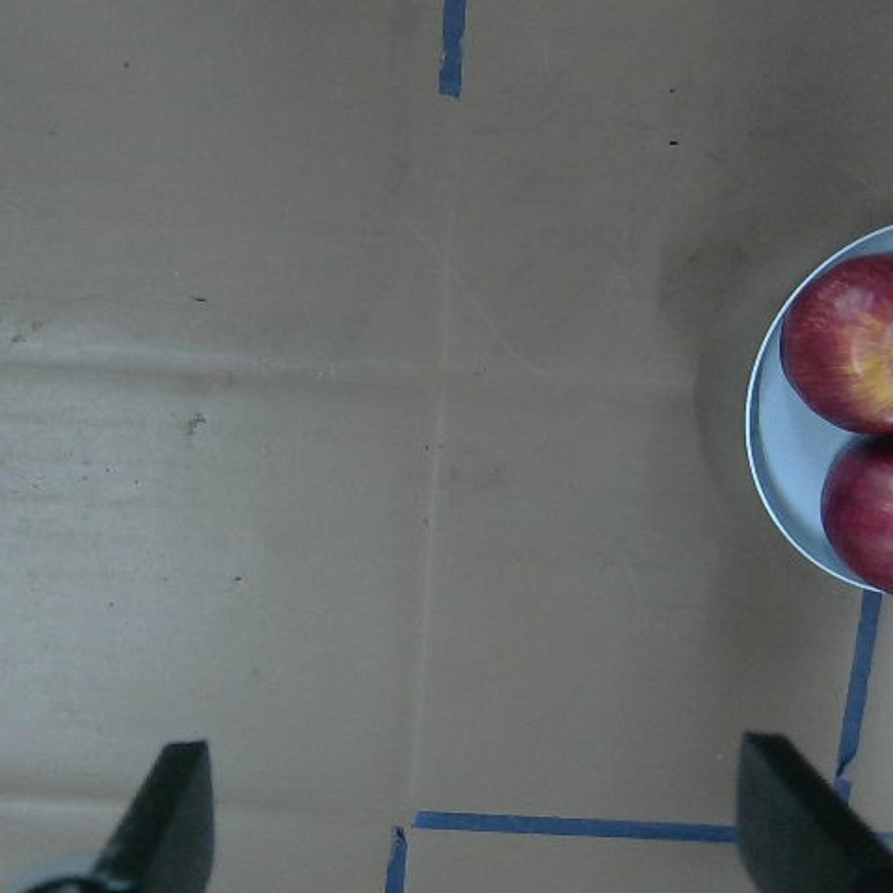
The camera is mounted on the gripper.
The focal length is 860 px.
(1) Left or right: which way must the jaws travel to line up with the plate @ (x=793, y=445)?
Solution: Right.
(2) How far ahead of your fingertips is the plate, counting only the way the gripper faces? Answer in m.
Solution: About 0.267 m.
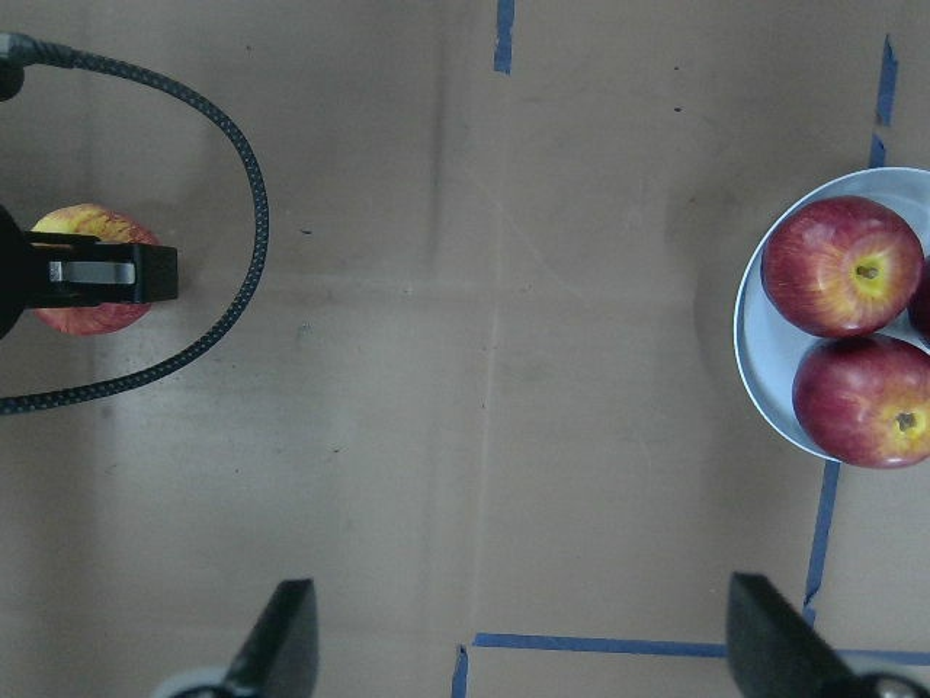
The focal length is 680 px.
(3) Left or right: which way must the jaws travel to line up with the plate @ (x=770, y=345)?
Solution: Right.
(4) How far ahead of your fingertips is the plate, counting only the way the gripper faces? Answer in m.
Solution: About 0.266 m.
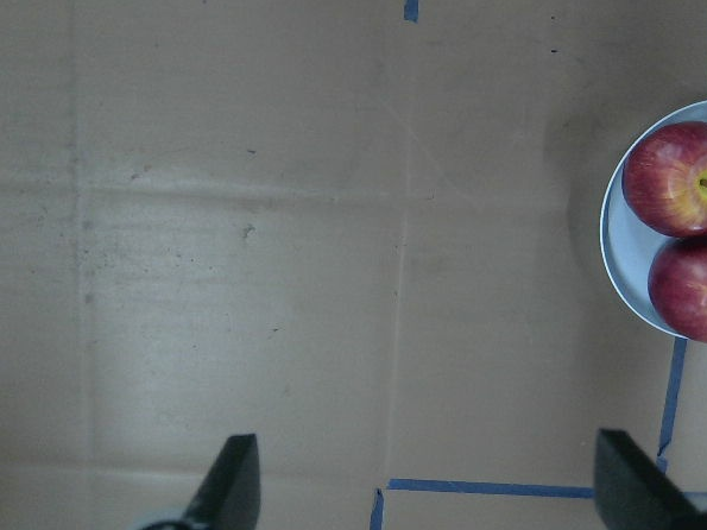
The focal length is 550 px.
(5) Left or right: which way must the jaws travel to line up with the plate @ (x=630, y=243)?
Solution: Right.
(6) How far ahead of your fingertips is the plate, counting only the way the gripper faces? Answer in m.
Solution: About 0.267 m.
